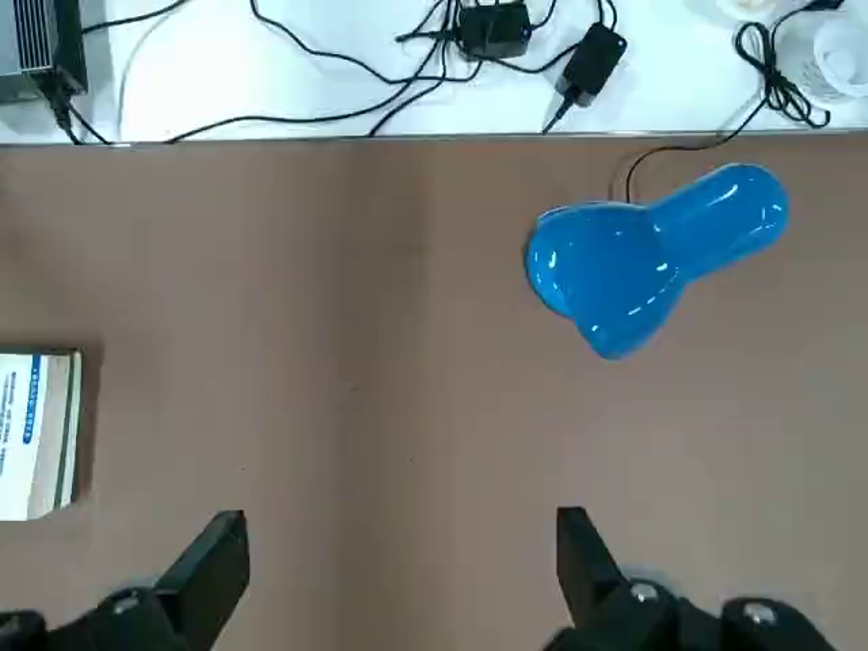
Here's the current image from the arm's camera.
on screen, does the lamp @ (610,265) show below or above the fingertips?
In the picture, the lamp @ (610,265) is above the fingertips.
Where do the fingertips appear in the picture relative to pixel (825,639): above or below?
In the picture, the fingertips are above pixel (825,639).
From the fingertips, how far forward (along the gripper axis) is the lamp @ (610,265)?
The lamp @ (610,265) is 6.3 inches ahead.
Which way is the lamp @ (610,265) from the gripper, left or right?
It's right for the lamp @ (610,265).
